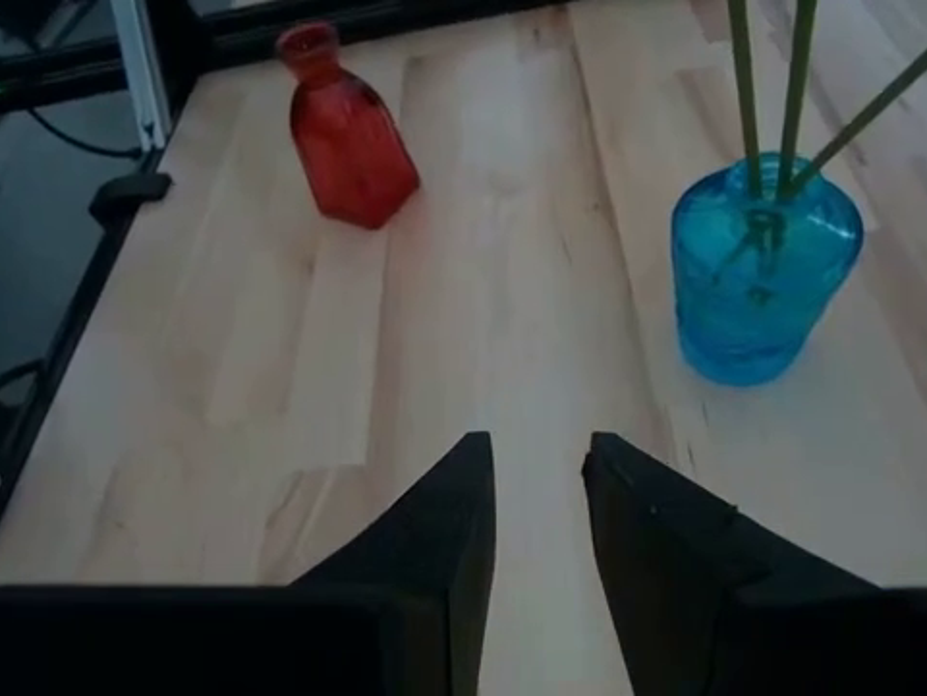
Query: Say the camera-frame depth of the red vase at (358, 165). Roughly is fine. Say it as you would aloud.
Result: fourteen inches
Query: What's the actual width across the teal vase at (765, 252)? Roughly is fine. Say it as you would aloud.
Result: three inches
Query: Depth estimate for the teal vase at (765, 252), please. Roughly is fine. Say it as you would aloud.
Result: nine inches
